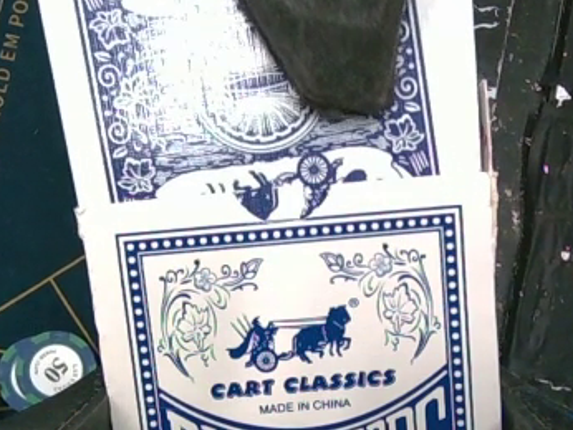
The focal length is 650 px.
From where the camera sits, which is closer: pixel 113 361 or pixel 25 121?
pixel 113 361

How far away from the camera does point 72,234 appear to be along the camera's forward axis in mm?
357

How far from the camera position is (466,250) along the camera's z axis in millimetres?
101

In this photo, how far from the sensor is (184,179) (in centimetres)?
10.5

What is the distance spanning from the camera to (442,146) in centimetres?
10.3

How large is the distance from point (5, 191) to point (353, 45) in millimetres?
307

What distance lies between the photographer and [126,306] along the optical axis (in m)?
0.10

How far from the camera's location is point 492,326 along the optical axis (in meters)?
0.10

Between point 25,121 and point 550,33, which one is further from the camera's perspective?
point 550,33

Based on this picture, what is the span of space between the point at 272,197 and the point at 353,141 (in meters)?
0.02

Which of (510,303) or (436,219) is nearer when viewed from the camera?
(436,219)

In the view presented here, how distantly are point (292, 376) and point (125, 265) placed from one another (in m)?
0.03

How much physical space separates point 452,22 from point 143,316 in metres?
0.07

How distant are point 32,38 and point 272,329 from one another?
1.057 ft

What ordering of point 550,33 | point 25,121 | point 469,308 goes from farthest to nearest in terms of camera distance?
point 550,33 > point 25,121 > point 469,308

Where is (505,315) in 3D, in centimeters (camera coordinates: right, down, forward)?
(13.0, 5.9, 37.3)

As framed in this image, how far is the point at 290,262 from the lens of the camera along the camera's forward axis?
10.4cm

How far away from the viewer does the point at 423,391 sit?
0.10 m

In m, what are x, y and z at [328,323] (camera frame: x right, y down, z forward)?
(0.007, 0.017, 0.103)

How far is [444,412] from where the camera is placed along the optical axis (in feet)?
0.33

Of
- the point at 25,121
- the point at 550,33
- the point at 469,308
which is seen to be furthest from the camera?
the point at 550,33

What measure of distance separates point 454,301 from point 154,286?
0.158 ft

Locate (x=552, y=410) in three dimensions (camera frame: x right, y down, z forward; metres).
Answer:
(0.042, 0.031, 0.098)
